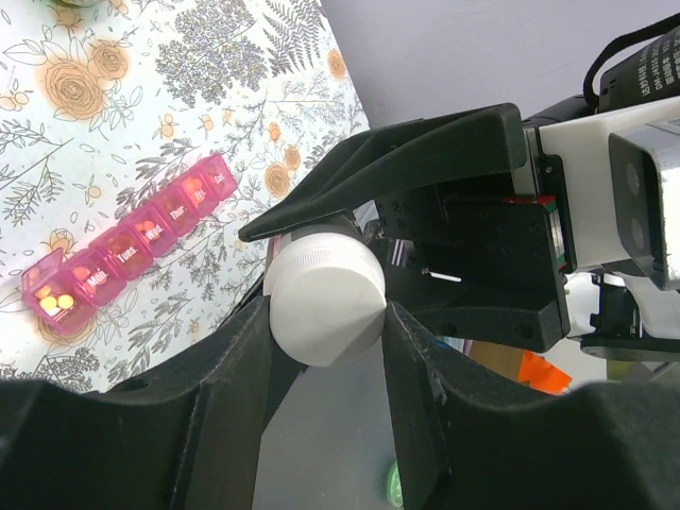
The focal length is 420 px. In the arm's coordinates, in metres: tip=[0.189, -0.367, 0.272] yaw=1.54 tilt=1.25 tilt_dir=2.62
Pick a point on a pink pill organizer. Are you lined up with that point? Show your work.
Pink pill organizer: at (65, 292)
Going straight down, the gripper lands at: (327, 309)
Offset right in the picture ≈ 0.004 m
Offset up in the picture ≈ 0.009 m
Picture right, in the arm's axes = (cos(yaw), sin(yaw)) = (cos(1.54), sin(1.54)) = (0.031, 1.000)
Picture up, in the arm's axes = (-sin(yaw), cos(yaw)) = (-1.000, 0.031)
Move = offset right × picture right + offset up × picture up = 0.004 × (0.031, 1.000) + 0.009 × (-1.000, 0.031) = (-0.009, 0.004) m
New position = tip + move = (0.189, -0.367) + (-0.009, 0.004) = (0.180, -0.363) m
Distance to move = √((-0.009)² + 0.004²) = 0.010 m
Lined up (within 0.02 m)? 0.010 < 0.02, so yes
